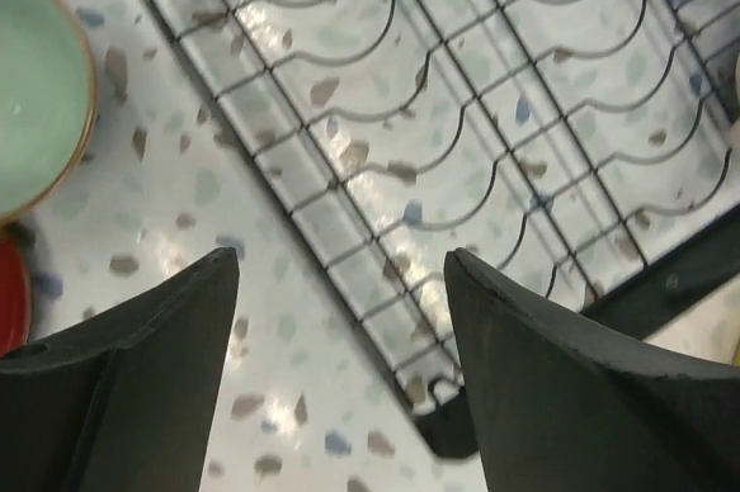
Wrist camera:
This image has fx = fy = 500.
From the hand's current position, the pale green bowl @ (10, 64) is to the left.
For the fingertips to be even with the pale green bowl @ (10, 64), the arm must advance 14.1 cm.
